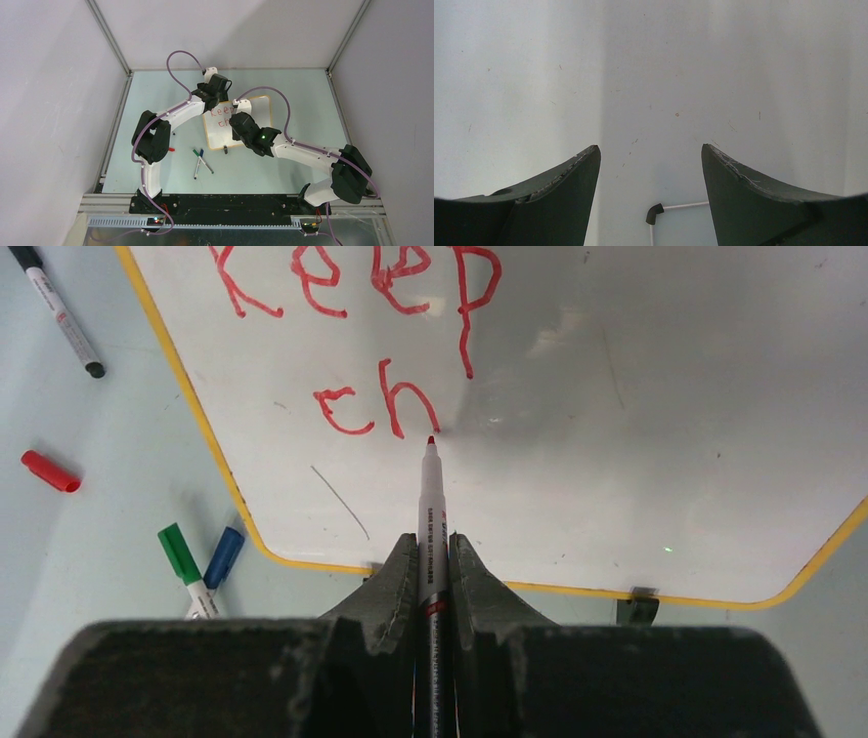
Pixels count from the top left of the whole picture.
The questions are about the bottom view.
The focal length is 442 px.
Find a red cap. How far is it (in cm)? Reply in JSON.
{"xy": [50, 470], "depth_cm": 31.4}
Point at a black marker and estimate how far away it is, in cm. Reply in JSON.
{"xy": [62, 313], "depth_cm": 32.7}
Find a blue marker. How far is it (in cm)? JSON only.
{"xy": [222, 557], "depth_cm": 29.2}
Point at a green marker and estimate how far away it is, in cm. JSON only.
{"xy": [183, 558], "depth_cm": 28.3}
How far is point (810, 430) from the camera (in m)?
0.165
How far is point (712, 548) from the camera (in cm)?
21.0
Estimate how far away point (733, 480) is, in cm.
18.4
